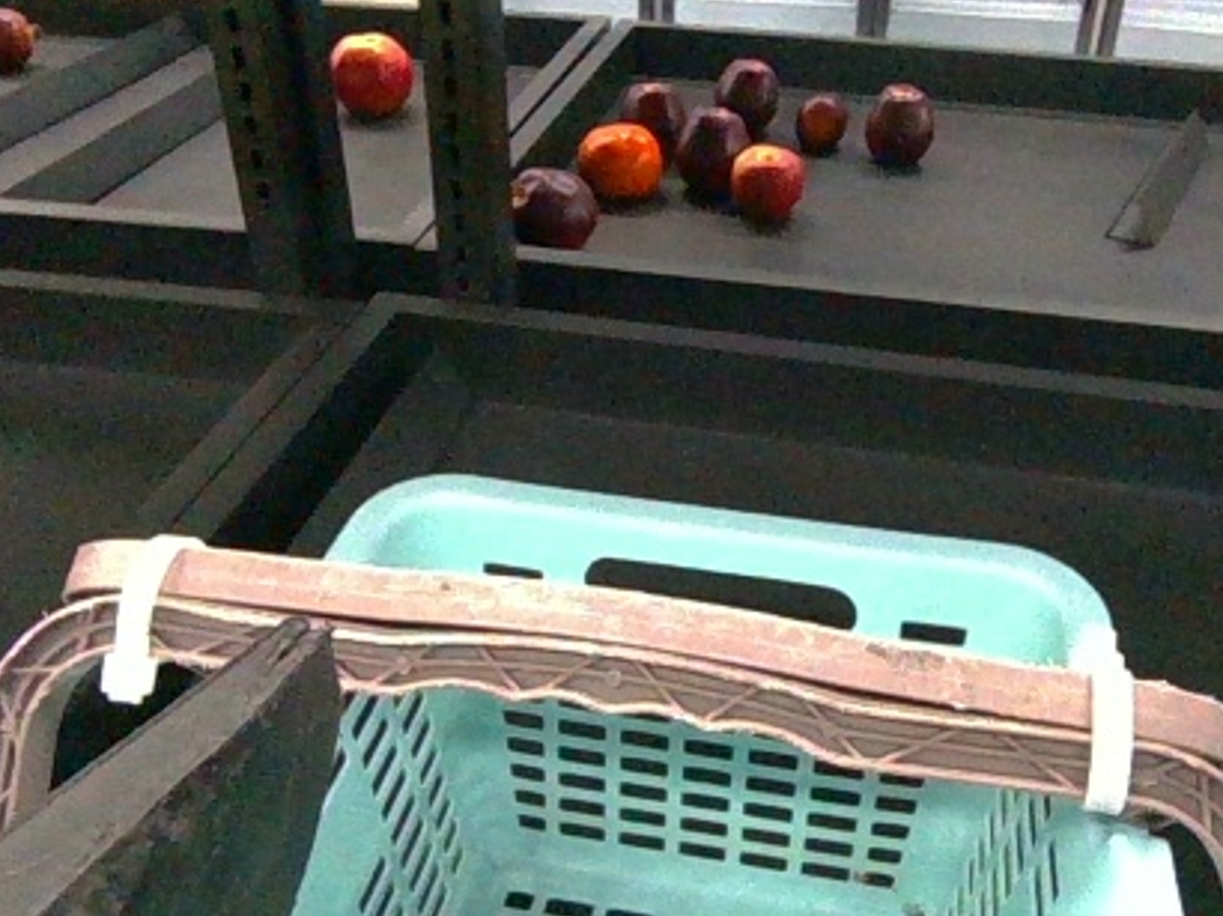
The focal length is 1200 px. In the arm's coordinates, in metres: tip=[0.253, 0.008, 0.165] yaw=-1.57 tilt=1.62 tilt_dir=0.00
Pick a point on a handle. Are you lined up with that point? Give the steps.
Handle: at (651, 645)
Going straight down, the gripper lands: below the image
Error right in the image ~ -0.018 m
Error up in the image ~ 0.129 m
Image right, in the arm's axes = (cos(yaw), sin(yaw)) = (cos(-1.57), sin(-1.57)) = (0.001, -1.000)
Image up, in the arm's axes = (-sin(yaw), cos(yaw)) = (1.000, 0.001)
Move = error right * image right + error up * image up = -0.018 * (0.001, -1.000) + 0.129 * (1.000, 0.001) = (0.129, 0.018) m
New position = tip + move = (0.253, 0.008) + (0.129, 0.018) = (0.382, 0.026) m
Length of the move = sqrt(0.129**2 + 0.018**2) = 0.130 m
Lined up (within 0.02 m)? 0.130 >= 0.02, so no
